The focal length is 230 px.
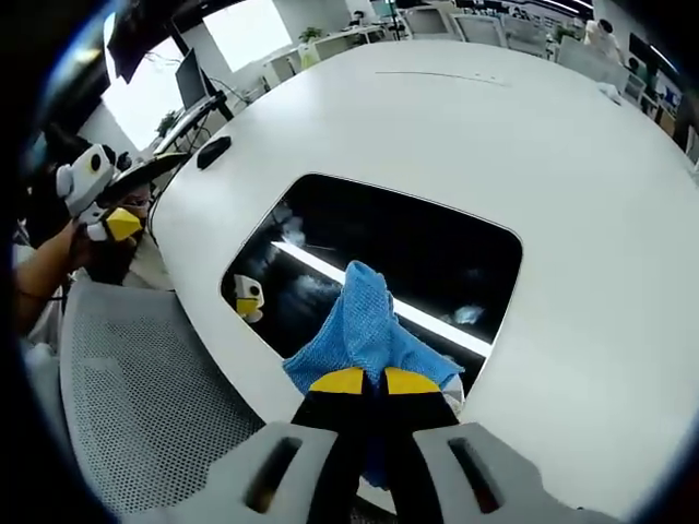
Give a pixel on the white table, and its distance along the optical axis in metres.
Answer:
(524, 153), 0.181 metres

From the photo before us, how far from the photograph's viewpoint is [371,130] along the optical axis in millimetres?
259

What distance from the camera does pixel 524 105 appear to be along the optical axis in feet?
0.75

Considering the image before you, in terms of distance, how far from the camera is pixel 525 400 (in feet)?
0.31

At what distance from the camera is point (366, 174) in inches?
8.50

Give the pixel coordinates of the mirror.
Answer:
(371, 258)

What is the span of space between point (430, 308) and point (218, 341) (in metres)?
0.18

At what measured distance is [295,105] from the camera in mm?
407

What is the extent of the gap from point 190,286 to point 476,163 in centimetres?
34.5

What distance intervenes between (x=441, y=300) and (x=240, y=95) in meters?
4.79

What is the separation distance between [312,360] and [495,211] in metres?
0.17

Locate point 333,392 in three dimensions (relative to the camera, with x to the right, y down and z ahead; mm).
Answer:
(-11, 50, 80)

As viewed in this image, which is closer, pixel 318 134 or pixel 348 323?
pixel 348 323

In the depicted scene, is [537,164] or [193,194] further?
[193,194]

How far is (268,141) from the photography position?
33.8cm

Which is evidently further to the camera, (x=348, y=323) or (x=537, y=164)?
(x=537, y=164)

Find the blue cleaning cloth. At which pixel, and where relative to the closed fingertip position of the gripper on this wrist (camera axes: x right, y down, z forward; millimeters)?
[366, 328], offset (-9, -26, -26)

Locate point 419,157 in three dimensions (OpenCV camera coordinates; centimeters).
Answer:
(6.0, -10.8, 21.0)

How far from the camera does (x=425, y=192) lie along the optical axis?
186 mm

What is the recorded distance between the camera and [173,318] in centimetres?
20.6
